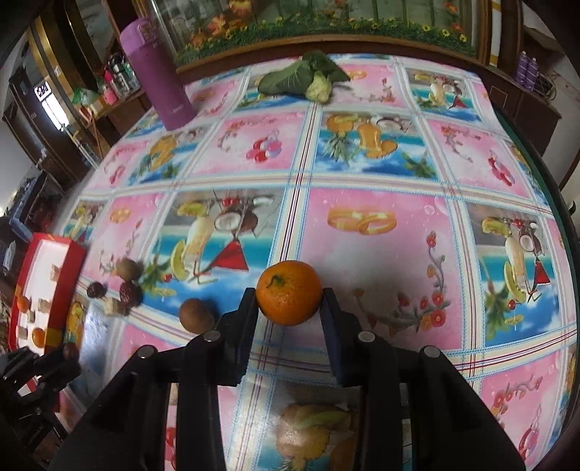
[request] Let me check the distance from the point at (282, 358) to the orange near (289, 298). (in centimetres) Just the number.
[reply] 5.0
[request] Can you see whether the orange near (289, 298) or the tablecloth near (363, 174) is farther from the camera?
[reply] tablecloth
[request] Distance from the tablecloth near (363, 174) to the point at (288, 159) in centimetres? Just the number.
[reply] 7.7
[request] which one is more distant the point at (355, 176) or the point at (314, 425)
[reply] point at (355, 176)
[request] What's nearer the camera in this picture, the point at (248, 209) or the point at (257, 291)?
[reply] point at (257, 291)
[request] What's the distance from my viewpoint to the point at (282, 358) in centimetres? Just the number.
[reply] 12.6
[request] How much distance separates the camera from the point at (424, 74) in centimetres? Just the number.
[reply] 25.4
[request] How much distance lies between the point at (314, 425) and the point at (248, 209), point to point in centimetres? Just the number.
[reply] 17.3
